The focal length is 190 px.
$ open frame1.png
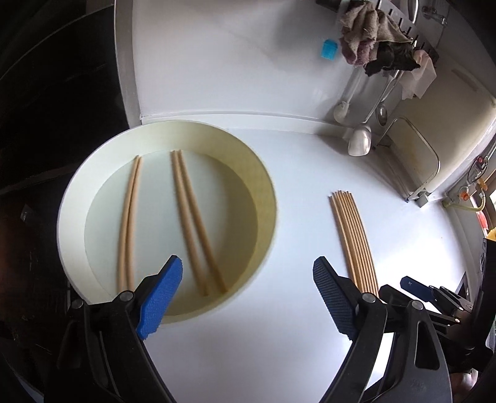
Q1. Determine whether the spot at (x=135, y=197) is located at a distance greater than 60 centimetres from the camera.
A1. No

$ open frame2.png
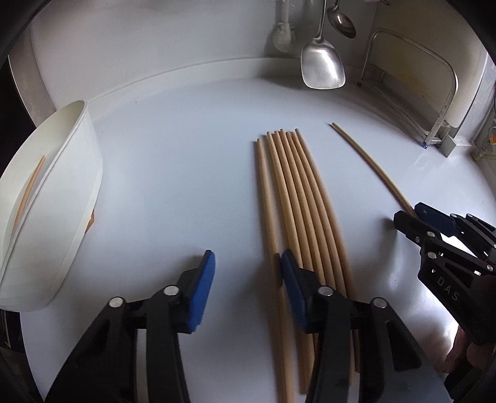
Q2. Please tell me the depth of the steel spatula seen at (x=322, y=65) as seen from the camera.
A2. Depth: 22.8 centimetres.

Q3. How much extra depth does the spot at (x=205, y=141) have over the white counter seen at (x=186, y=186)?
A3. Roughly 3.2 centimetres farther from the camera.

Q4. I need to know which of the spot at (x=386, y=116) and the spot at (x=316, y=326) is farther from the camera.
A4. My answer is the spot at (x=386, y=116).

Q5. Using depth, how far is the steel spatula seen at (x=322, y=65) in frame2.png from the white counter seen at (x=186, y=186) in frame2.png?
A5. The distance is about 28.3 centimetres.

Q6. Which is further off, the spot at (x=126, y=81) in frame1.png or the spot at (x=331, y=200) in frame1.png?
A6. The spot at (x=331, y=200) in frame1.png lies farther out.

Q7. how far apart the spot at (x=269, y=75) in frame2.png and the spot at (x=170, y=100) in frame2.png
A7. About 19.3 centimetres.

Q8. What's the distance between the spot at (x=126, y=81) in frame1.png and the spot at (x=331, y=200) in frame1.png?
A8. 42.8 centimetres

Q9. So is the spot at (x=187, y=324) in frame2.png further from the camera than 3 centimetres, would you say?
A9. Yes

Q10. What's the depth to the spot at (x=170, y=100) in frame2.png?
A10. About 25.6 centimetres.

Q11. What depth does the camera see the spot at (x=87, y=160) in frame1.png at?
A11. Approximately 19.9 centimetres.

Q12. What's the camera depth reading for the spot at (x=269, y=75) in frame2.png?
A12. Close to 30.2 centimetres.

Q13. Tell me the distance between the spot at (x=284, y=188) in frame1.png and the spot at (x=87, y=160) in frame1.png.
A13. It comes to 33.4 centimetres.

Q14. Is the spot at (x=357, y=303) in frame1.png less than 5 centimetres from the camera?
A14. No

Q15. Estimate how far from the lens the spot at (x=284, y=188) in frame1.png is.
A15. Roughly 33.7 centimetres.

